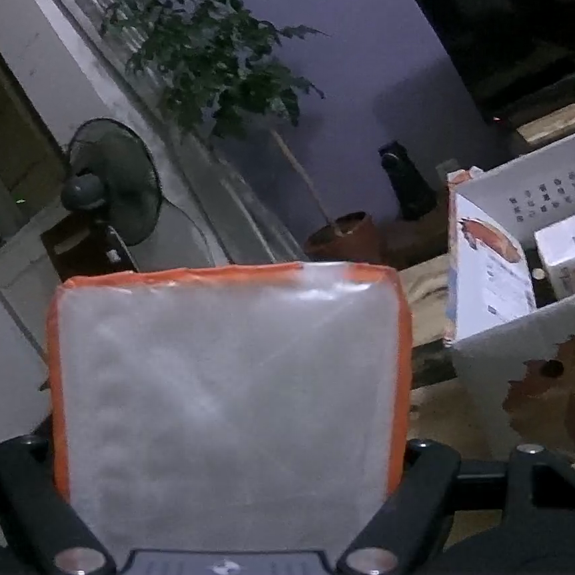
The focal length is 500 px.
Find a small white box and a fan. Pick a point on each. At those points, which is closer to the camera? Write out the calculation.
Small white box: at (573, 246), depth ≈ 42.2 cm
Fan: at (113, 183), depth ≈ 163.5 cm
Compare the depths: 42.2 < 163.5
Closer to the camera: small white box
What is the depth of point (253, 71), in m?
1.499
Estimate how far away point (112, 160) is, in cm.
161.9
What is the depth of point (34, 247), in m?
2.429
